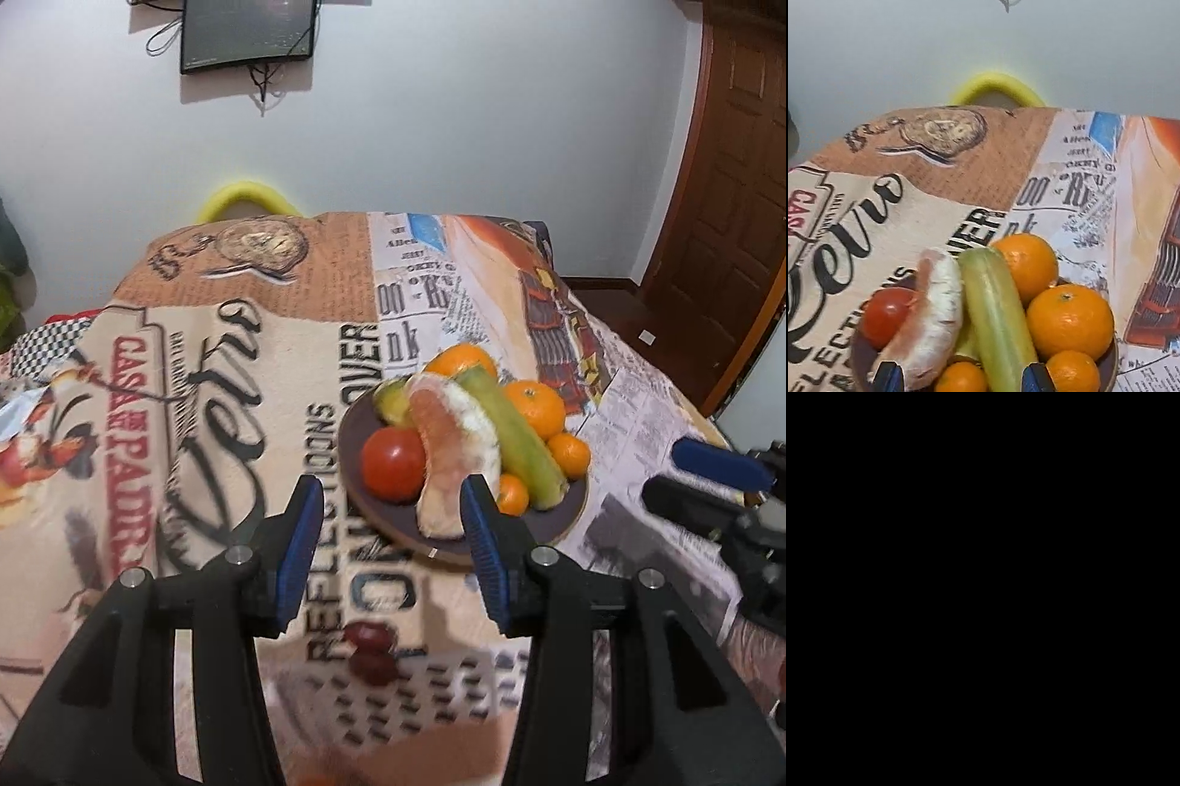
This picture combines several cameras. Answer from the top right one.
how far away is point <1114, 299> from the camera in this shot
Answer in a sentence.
Point <1114, 299> sits about 296 mm away.
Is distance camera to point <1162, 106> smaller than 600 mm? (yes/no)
no
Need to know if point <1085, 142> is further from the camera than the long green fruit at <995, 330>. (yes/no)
yes
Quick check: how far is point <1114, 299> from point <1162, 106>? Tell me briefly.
Around 1109 mm, point to point.
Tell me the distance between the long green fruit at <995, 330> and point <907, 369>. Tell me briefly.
57 mm
